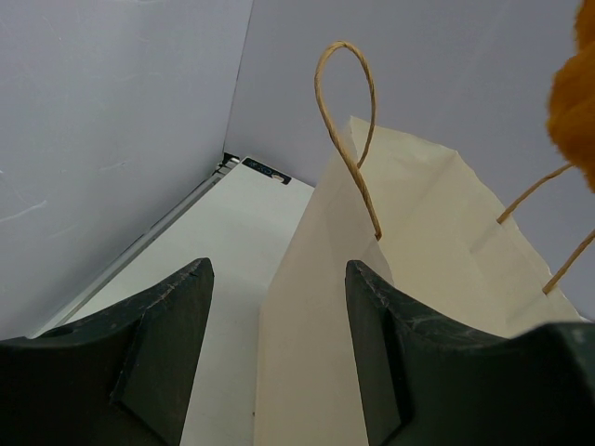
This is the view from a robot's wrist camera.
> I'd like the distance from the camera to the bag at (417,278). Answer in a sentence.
The bag at (417,278) is at a depth of 13.5 inches.
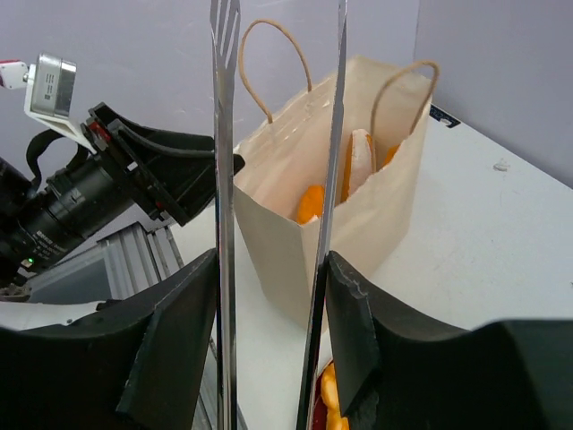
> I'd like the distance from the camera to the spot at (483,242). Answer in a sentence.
The spot at (483,242) is at a depth of 23.8 inches.
